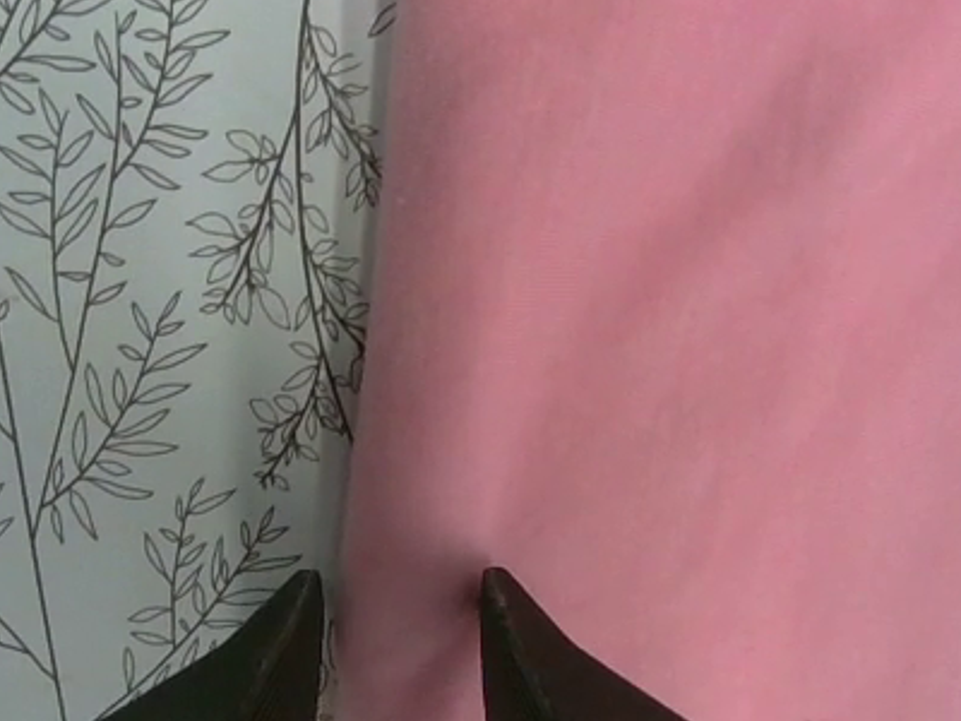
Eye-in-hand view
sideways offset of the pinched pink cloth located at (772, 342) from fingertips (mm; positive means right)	57
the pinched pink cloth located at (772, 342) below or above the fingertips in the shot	above
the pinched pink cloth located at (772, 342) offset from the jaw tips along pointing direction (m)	0.026
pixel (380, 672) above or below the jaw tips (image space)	below
